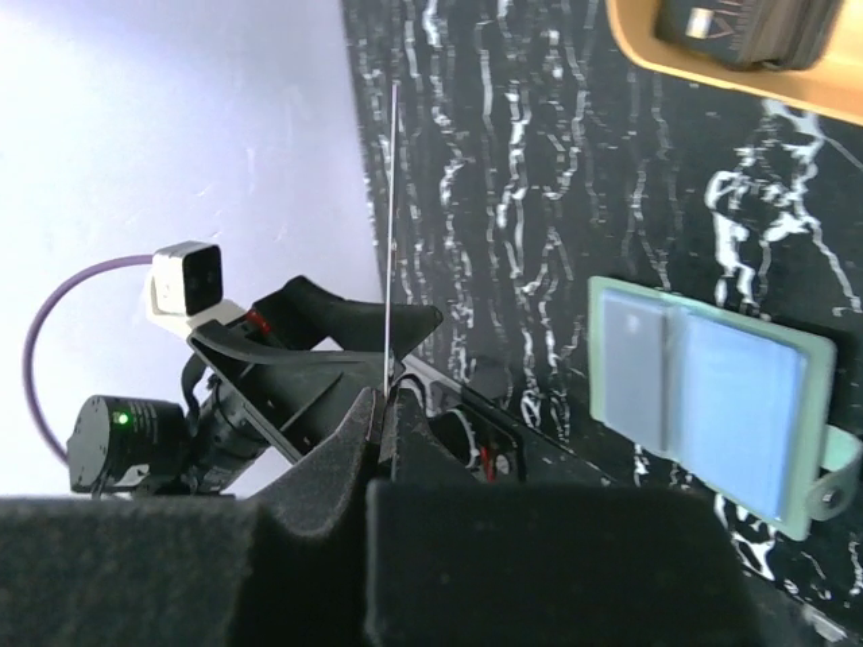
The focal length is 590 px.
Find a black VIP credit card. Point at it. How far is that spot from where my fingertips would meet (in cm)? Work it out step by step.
Where the fingertips would meet: at (386, 398), depth ≈ 14.9 cm
Black VIP credit card: at (747, 33), depth ≈ 22.9 cm
Ahead = object depth - fingertip depth = 22.9 - 14.9 = 8.0 cm
Right of the fingertips ≈ 13.8 cm
Down from the fingertips ≈ -13.5 cm
Total distance = √(ahead² + right² + down²) = √(8.0² + 13.8² + (-13.5)²) = 20.9 cm
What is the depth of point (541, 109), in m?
0.41
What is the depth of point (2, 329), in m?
0.71
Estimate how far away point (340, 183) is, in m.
0.83
